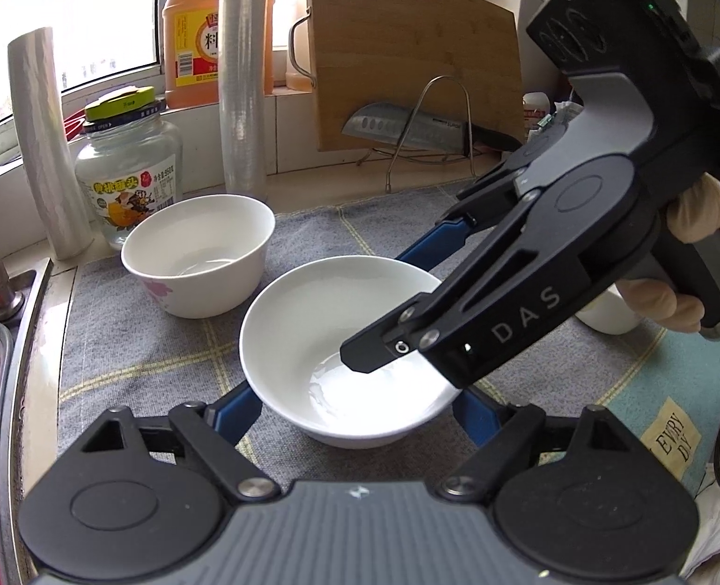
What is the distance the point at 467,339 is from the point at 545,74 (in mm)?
727

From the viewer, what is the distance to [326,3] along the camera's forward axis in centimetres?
29.0

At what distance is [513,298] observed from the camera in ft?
0.28

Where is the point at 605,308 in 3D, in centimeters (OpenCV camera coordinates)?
(19.1, 1.1, 22.3)

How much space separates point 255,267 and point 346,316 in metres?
0.07

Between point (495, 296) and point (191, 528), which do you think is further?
point (495, 296)

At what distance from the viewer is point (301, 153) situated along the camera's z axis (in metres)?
0.44

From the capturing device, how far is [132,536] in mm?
38

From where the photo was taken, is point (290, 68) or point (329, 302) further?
point (290, 68)

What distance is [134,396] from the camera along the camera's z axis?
17.3 cm

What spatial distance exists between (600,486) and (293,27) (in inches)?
16.70

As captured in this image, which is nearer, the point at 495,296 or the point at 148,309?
the point at 495,296

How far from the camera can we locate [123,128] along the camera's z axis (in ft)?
0.75

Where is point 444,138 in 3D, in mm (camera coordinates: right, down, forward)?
(109, -199, 411)

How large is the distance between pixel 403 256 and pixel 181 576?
0.19m

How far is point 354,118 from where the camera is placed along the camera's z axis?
35.3cm

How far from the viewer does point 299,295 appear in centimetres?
18.9
